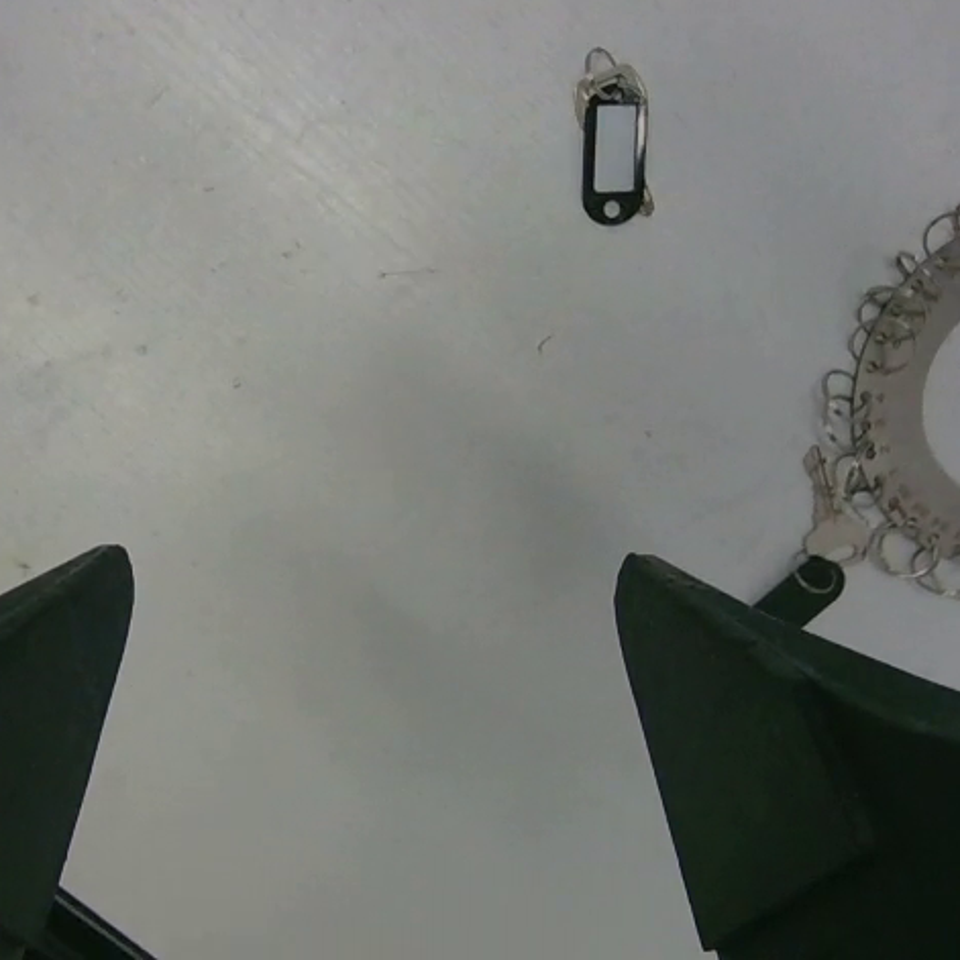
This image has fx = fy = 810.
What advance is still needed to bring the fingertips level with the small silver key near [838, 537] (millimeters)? About 104mm.
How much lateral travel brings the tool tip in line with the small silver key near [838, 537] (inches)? 7in right, approximately.
